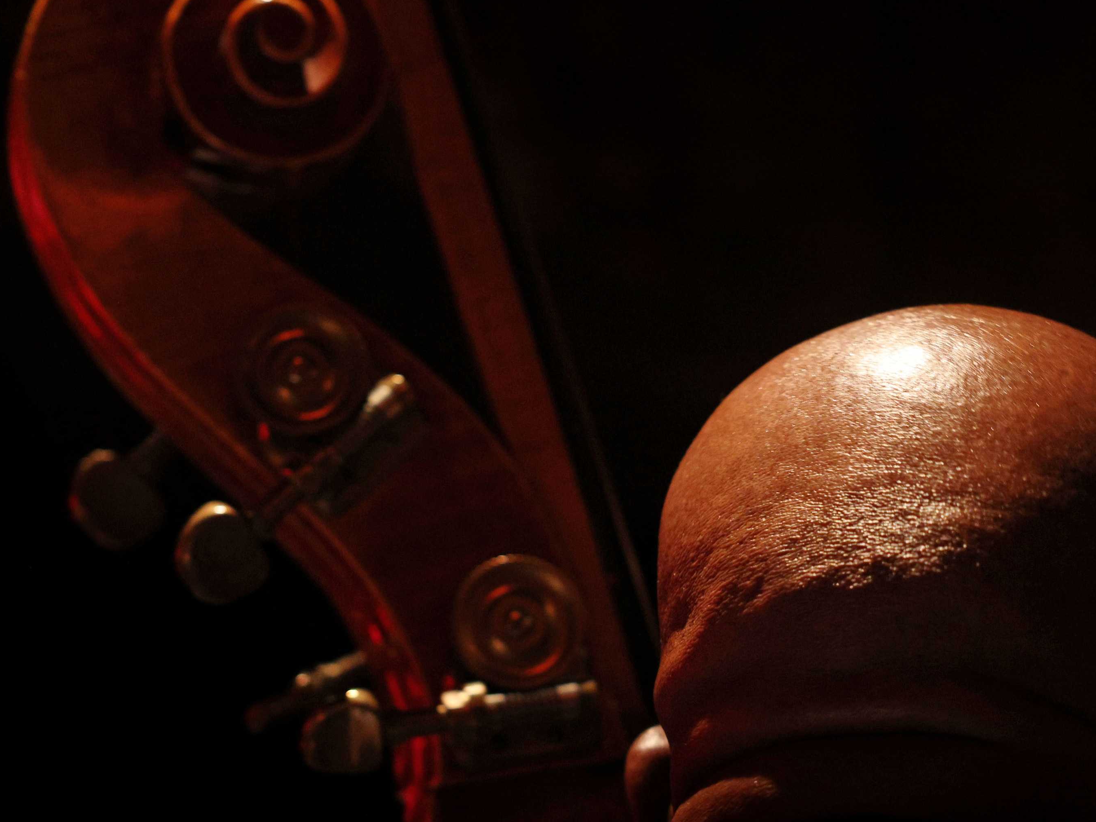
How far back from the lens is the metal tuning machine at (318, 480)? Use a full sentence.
The z-distance from the camera to the metal tuning machine at (318, 480) is 63.8 centimeters.
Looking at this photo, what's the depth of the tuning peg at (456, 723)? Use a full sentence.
The tuning peg at (456, 723) lies at roughly 63.2 centimeters from the camera.
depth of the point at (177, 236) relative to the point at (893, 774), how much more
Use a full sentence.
Seen from the camera, the point at (177, 236) lies further off than the point at (893, 774) by about 17.9 centimeters.
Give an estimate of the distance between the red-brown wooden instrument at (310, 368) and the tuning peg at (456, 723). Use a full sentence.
The vector from the red-brown wooden instrument at (310, 368) to the tuning peg at (456, 723) has a length of 11.3 centimeters.
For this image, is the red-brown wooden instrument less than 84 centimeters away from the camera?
Yes
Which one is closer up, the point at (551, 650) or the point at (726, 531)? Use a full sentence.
The point at (551, 650) and the point at (726, 531) differ in depth, and the closer of them is the point at (726, 531).
